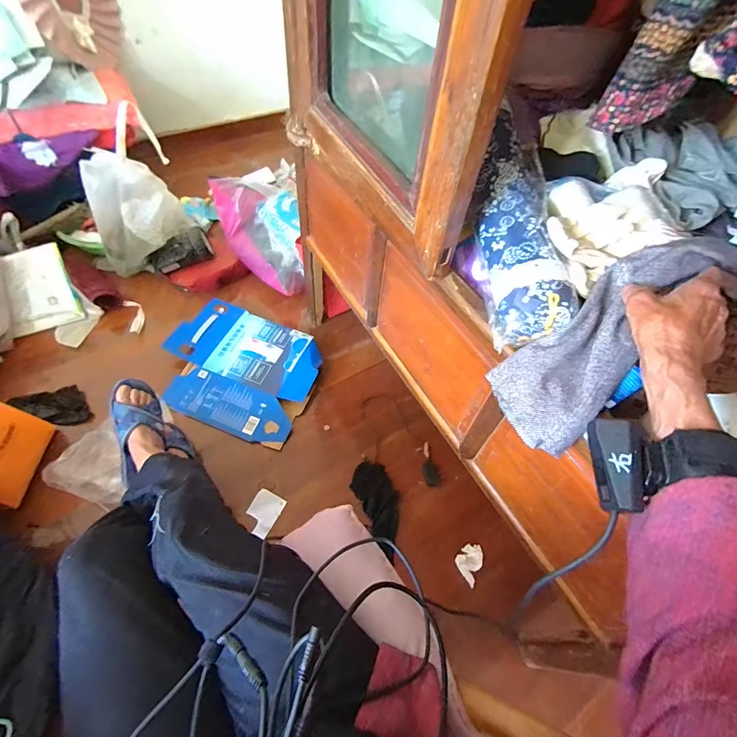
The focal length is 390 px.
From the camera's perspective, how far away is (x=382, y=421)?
3.426 ft

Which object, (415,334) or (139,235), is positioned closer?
(415,334)

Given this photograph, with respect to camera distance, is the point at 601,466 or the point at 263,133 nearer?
the point at 601,466

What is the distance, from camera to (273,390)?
1047mm

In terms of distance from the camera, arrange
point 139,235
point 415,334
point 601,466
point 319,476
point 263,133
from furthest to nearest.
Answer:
point 263,133 → point 139,235 → point 319,476 → point 415,334 → point 601,466

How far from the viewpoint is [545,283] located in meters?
0.420

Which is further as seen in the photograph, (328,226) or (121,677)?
(328,226)

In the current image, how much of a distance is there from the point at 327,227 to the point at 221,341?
1.627 feet

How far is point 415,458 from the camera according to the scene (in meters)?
1.005

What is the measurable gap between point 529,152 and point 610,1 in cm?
30.9

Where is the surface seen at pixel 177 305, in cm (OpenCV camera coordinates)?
(-60.8, -20.0, 124.4)

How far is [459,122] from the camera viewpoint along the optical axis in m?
0.362

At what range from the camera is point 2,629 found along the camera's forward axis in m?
0.640

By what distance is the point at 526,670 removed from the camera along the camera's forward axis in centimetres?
75.5

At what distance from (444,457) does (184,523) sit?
681mm

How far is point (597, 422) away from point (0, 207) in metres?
1.610

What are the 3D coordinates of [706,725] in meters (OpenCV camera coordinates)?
(0.152, 0.161, 0.175)

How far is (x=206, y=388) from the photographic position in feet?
3.414

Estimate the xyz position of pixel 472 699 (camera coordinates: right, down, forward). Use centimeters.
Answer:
(10.7, 34.2, 40.3)

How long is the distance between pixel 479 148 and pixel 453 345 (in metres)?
0.262

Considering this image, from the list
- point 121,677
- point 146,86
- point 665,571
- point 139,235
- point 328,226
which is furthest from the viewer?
point 146,86

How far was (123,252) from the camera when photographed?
3.868ft

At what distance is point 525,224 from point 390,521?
69.8 cm
